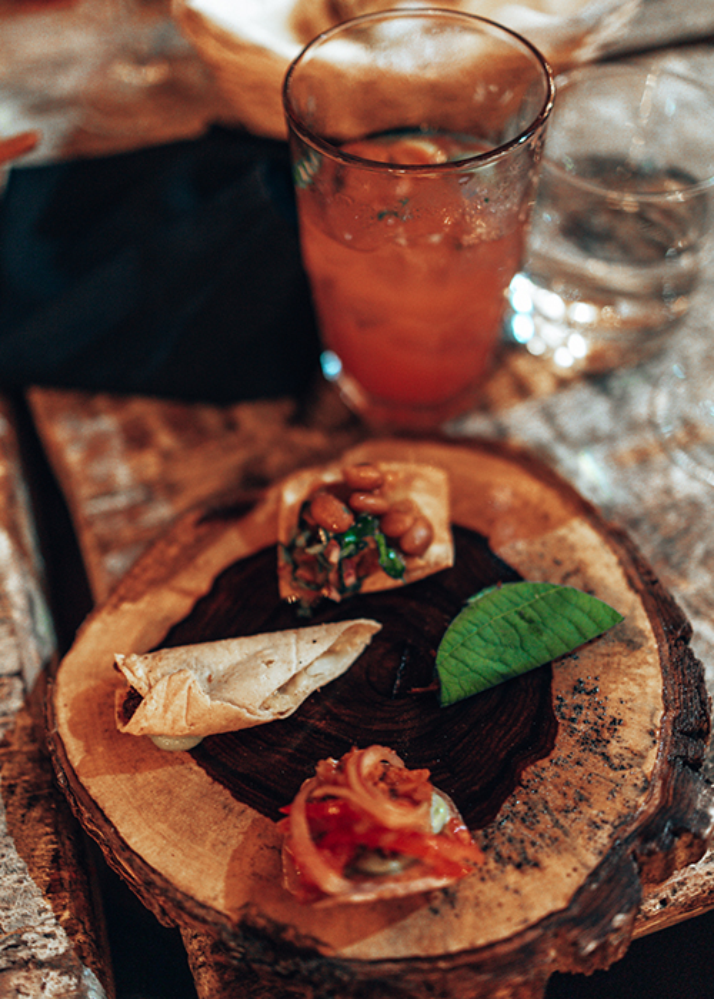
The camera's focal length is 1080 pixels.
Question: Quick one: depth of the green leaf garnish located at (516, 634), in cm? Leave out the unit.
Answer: 29.6

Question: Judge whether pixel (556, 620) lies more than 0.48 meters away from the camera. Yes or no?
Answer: no

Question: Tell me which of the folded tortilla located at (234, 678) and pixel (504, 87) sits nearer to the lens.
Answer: folded tortilla located at (234, 678)

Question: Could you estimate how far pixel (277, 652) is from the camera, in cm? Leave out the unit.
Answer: 29.4

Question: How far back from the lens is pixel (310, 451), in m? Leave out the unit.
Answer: 0.396

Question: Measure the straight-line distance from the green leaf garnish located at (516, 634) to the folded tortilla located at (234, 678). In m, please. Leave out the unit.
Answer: 0.078

